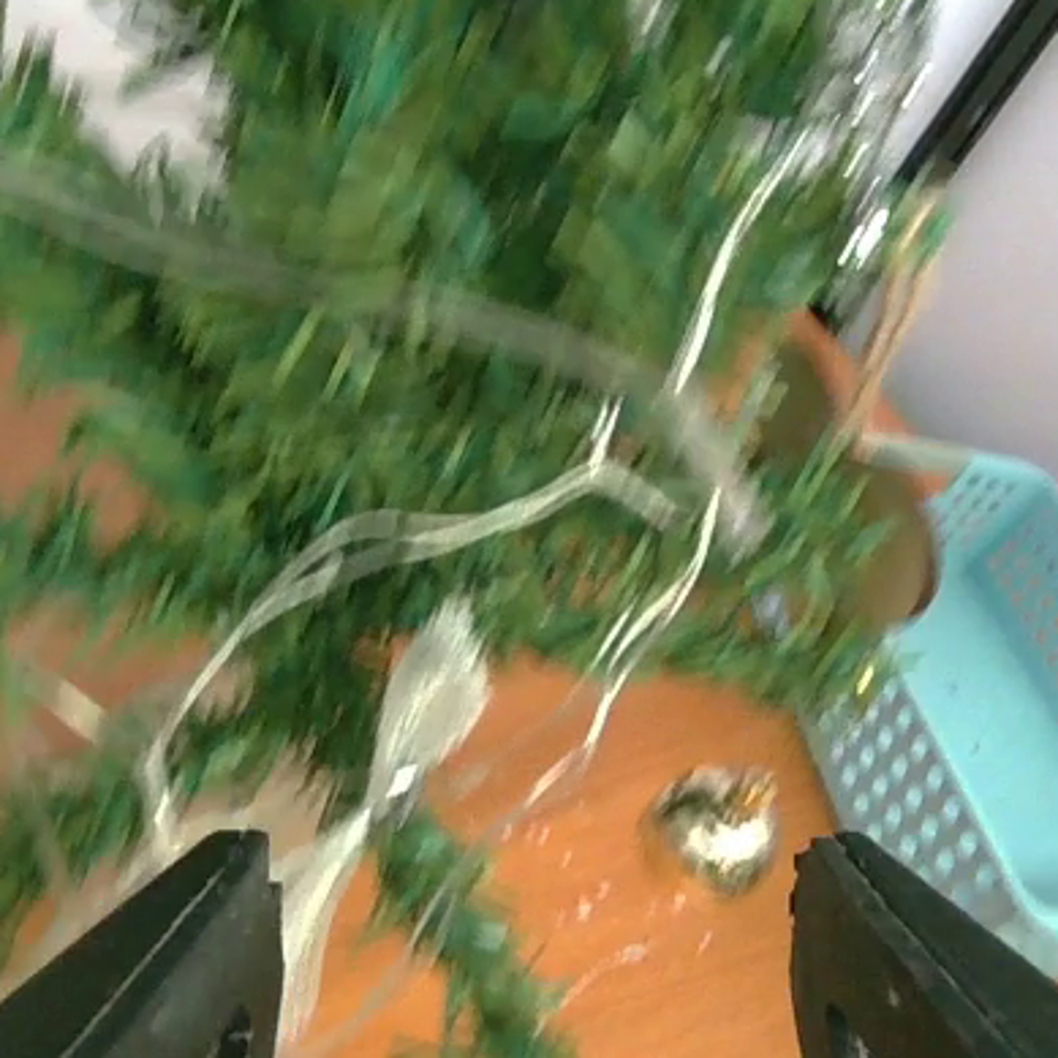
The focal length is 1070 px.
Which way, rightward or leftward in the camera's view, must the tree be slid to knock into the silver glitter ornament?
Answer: Rightward
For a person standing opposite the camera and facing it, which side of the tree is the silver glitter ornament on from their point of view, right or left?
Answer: Left
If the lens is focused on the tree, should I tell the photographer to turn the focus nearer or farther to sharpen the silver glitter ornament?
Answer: Farther
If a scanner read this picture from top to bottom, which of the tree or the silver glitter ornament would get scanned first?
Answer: The tree
